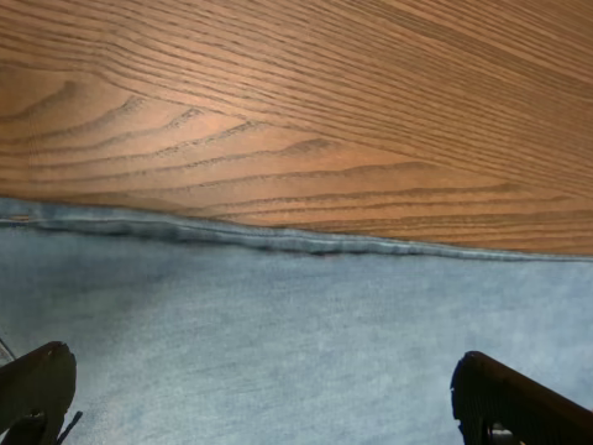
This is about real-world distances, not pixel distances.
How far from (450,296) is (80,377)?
275mm

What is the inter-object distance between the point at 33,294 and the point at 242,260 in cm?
11.5

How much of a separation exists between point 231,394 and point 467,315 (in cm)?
20.9

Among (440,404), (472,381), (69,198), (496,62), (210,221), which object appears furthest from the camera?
(440,404)

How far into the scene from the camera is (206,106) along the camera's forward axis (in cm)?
22.1

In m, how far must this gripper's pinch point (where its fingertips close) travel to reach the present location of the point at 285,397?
0.207

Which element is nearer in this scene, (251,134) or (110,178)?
(110,178)

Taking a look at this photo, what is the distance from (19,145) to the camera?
0.602ft

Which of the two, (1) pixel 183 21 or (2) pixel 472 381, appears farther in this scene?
(1) pixel 183 21

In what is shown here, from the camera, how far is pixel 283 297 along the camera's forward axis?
0.266 meters

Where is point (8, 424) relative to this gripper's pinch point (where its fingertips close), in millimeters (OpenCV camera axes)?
(-44, 3, -27)

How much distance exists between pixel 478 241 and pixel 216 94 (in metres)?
0.242

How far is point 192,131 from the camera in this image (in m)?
0.220

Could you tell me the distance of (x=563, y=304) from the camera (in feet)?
1.342

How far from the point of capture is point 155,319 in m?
0.230

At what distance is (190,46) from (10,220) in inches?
5.05

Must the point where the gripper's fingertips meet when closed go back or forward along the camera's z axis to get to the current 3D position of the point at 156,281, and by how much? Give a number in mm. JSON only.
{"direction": "forward", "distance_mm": 131}

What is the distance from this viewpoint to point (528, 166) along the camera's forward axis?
13.69 inches

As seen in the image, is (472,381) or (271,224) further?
(271,224)

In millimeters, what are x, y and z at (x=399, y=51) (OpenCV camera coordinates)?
(68, -113, 270)

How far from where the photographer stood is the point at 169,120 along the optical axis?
213 mm

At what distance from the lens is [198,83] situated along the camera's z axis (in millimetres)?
216

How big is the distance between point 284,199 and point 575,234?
30.6cm

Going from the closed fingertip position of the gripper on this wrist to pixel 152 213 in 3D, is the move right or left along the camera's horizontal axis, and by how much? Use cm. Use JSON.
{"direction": "left", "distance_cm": 7.2}

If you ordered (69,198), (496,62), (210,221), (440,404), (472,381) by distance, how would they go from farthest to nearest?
(440,404) → (496,62) → (210,221) → (69,198) → (472,381)

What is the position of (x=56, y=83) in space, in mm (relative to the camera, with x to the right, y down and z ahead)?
(-117, -68, 186)

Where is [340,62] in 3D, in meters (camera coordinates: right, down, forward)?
(0.027, -0.100, 0.252)
